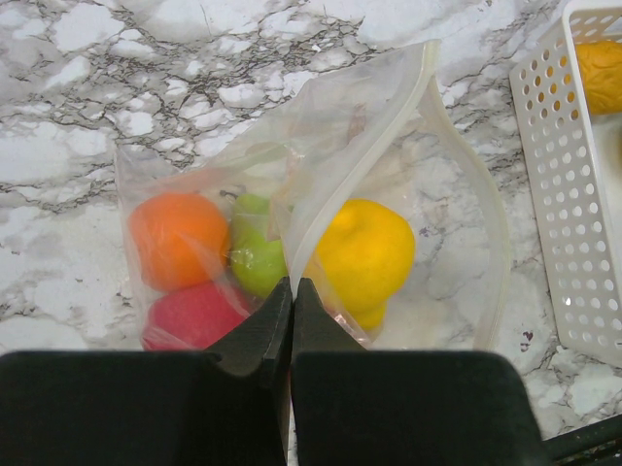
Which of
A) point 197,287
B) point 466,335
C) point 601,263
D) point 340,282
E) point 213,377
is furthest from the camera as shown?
point 466,335

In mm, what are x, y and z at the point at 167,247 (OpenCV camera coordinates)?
(-99, 6, 258)

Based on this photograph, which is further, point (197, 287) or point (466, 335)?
point (466, 335)

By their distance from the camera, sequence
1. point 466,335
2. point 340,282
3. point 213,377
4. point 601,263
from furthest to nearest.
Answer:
point 466,335, point 601,263, point 340,282, point 213,377

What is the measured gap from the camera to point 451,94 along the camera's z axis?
0.363m

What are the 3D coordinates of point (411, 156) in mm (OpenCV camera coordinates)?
(90, -75, 351)

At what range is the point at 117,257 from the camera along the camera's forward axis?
0.312 metres

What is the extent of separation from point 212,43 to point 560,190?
0.330 meters

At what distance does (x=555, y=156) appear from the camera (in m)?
0.320

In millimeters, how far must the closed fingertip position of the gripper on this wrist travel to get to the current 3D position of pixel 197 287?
137

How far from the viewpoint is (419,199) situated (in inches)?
13.71

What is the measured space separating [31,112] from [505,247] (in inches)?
17.04

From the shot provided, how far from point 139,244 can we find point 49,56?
7.59 inches

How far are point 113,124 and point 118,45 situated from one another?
0.238 feet

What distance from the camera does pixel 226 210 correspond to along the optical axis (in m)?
0.308

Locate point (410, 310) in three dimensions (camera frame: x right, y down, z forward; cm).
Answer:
(8.5, 6.4, 33.7)

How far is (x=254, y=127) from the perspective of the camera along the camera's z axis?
336 millimetres

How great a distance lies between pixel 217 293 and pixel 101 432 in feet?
0.786

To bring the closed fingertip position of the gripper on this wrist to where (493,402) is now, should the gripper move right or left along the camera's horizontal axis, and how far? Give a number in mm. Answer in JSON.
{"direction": "right", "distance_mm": 21}

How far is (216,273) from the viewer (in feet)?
0.879

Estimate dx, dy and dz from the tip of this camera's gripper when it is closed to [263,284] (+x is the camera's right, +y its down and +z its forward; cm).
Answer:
(-2.8, 1.4, 11.4)

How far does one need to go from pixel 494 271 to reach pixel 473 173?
0.093 meters

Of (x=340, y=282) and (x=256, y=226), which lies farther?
(x=256, y=226)

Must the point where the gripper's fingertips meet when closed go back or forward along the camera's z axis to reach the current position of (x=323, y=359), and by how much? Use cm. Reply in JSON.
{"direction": "back", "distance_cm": 11.6}

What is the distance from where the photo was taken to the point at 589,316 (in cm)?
30.6

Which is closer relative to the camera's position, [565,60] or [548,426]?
[565,60]

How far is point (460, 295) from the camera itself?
344 mm
